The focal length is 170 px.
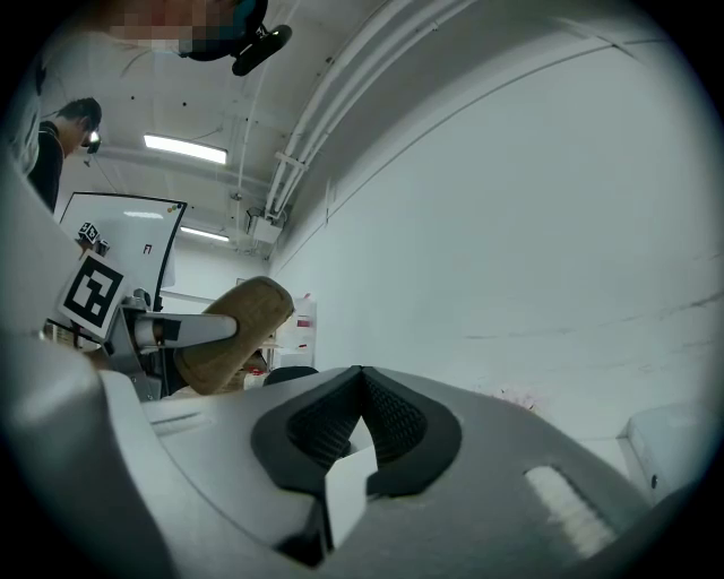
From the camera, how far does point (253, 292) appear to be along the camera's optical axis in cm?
19.1

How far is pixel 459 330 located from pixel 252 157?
3.225 meters

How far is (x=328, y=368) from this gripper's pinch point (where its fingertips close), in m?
1.179

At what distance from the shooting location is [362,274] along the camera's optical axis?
100.9 centimetres

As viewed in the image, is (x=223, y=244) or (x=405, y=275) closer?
(x=405, y=275)

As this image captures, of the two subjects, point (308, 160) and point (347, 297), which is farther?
point (308, 160)

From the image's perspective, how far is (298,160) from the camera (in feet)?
4.779

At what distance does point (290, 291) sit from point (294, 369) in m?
1.422

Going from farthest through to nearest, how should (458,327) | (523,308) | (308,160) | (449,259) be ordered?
1. (308,160)
2. (449,259)
3. (458,327)
4. (523,308)

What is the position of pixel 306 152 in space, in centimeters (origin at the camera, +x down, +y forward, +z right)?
(-129.1, 136.0, -55.8)

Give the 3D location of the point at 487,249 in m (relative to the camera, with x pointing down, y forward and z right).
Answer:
(-0.121, 0.488, 0.404)

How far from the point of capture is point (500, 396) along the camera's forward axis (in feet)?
1.214

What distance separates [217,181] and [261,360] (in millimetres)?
3849

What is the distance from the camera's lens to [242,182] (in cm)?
228.4

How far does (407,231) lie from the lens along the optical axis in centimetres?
77.8

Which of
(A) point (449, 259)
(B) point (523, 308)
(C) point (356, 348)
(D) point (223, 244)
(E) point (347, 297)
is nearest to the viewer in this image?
(B) point (523, 308)

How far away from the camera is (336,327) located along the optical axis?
3.738 ft

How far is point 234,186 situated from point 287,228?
48.45 inches

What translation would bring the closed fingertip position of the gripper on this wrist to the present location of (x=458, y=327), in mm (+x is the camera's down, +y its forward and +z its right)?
(87, 421, 326)

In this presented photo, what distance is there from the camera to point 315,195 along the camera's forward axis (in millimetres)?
2101

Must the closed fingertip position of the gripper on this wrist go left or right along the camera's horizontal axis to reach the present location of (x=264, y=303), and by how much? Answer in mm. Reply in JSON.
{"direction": "left", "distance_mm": 117}

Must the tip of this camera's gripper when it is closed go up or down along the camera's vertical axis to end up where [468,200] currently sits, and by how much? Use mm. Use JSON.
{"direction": "up", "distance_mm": 375}

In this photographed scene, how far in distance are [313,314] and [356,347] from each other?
64.0cm

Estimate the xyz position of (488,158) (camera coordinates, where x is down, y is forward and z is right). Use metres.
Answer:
(-0.491, 0.484, 0.478)

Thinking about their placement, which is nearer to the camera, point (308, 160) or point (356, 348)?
point (356, 348)

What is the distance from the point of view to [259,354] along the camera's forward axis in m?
3.919

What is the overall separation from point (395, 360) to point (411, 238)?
0.554 metres
